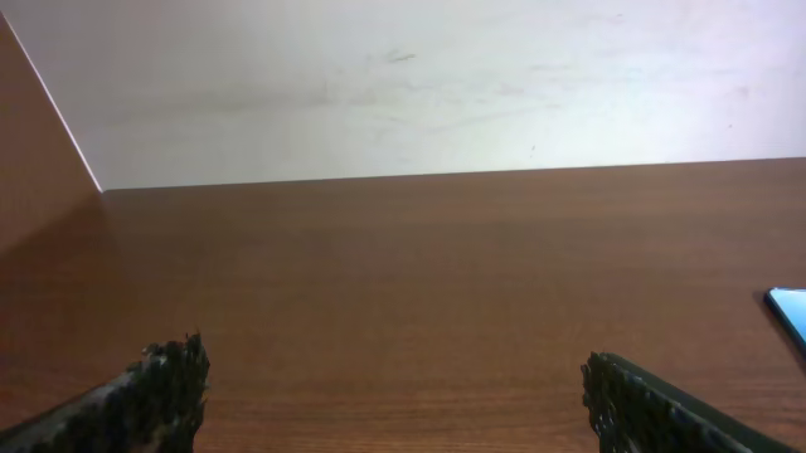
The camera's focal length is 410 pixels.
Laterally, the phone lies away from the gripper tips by 12 inches right.
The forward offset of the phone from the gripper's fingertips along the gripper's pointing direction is 8 inches.
